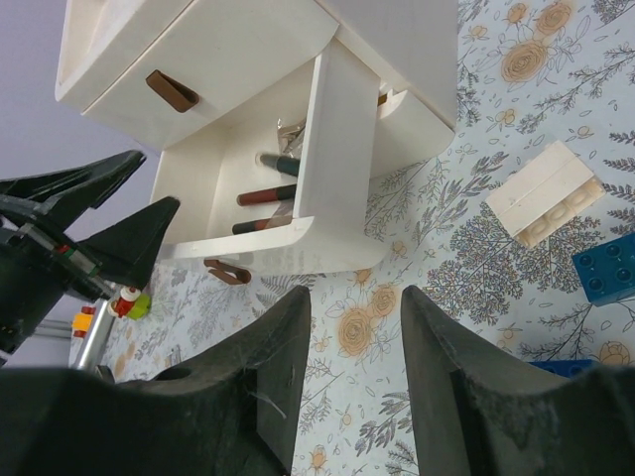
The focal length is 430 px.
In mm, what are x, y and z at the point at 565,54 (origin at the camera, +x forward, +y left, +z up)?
(324, -197, 147)

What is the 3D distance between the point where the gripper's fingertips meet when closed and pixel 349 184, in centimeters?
16.8

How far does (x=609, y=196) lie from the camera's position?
269 millimetres

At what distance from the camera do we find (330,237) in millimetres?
275

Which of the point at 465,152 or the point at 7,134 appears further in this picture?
the point at 7,134

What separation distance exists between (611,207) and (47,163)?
796mm

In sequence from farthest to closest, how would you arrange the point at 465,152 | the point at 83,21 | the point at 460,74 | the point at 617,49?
the point at 83,21
the point at 460,74
the point at 465,152
the point at 617,49

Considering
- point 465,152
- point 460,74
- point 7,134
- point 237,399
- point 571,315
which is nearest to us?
point 237,399

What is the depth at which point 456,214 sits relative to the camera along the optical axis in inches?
13.96

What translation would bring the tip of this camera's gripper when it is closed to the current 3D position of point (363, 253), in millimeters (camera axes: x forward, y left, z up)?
(154, -20, 9)

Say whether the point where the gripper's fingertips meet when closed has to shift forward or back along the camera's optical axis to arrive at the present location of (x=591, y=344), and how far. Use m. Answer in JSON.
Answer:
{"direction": "forward", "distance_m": 0.103}

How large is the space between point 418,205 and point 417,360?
0.970 ft

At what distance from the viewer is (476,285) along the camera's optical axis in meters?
0.322

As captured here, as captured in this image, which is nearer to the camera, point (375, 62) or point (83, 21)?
point (375, 62)

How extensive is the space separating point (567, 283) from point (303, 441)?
0.277m

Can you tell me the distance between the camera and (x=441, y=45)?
1.251ft

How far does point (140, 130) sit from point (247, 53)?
0.559ft

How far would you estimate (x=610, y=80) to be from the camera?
29.0cm

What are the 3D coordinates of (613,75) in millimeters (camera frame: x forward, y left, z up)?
(290, -214, 118)

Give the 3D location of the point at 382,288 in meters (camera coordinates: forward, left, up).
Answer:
(0.390, -0.060, -0.046)

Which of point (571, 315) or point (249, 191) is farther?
point (249, 191)

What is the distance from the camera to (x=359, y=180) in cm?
31.6

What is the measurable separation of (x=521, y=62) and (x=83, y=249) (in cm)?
37.1

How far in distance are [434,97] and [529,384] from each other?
0.331 m

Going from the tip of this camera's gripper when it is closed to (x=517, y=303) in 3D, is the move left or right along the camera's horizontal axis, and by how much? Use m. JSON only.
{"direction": "right", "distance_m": 0.130}

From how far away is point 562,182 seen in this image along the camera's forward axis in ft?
0.870

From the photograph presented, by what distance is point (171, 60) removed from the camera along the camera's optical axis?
0.319m
